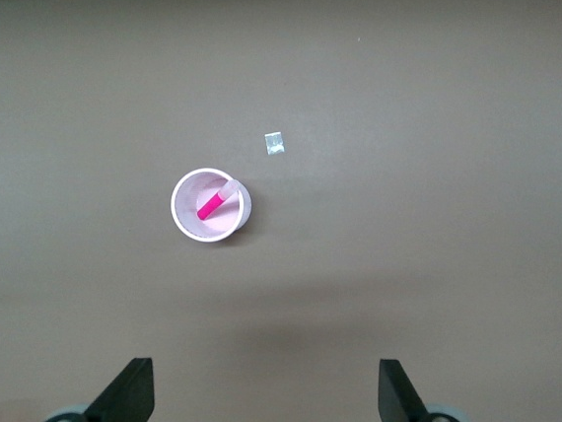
Locate the pink cup with one point. Write "not visible" for anything that's not in the picture.
=> <210, 206>
